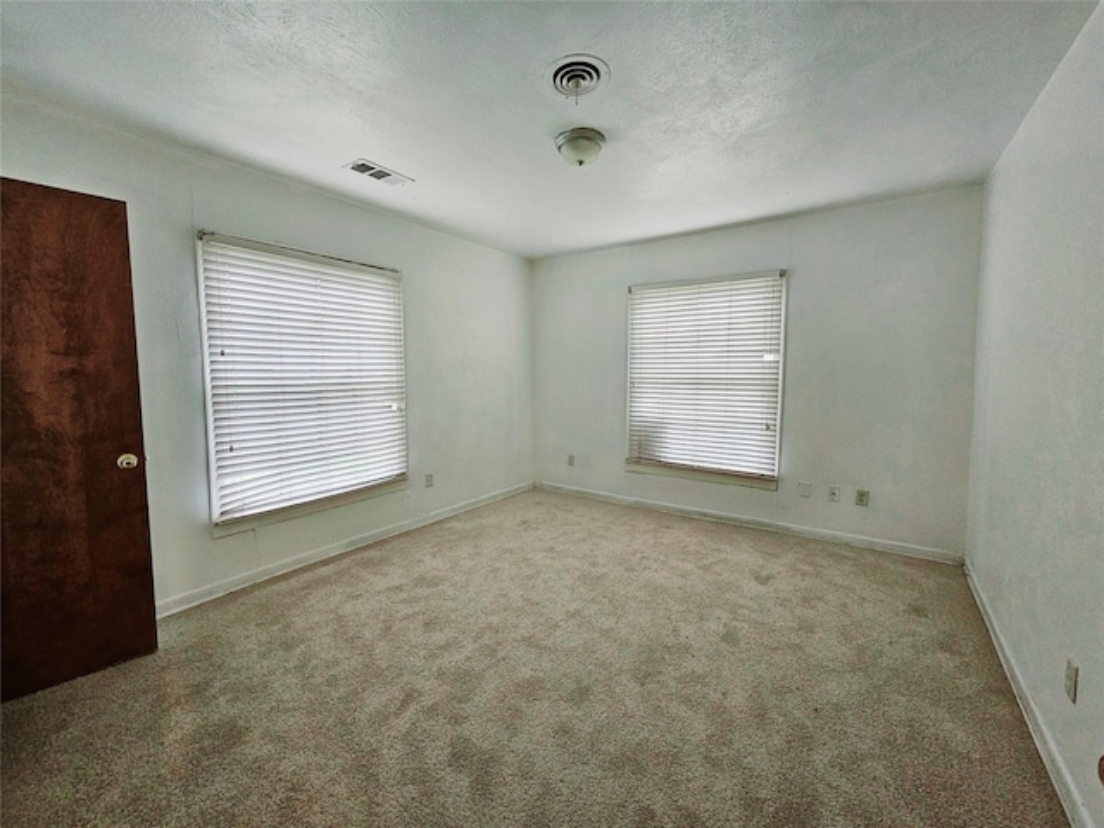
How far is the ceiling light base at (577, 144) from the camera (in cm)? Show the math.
Edge pixels: (554, 143), (605, 143)
True size: about 25.8 cm
Size in the image = 605 - 554 = 51 px
Focal length: about 460 px
Depth = focal length * true size / size in the image = 460 * 25.8 / 51 = 232.7 cm
